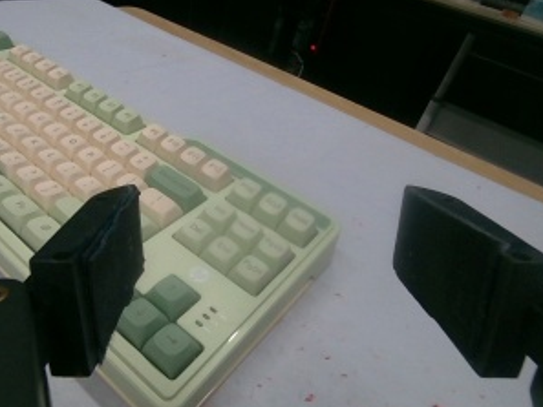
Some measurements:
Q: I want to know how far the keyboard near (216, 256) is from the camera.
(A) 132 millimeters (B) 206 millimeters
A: B
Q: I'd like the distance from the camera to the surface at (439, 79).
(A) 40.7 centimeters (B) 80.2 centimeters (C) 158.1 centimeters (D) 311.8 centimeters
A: C
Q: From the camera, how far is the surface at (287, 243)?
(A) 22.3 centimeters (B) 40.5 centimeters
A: A
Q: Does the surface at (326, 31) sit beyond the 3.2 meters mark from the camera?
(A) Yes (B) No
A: B
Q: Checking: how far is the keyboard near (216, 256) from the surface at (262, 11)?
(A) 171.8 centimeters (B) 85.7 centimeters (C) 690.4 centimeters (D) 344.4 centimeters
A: A
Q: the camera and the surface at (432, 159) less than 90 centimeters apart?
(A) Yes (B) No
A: A
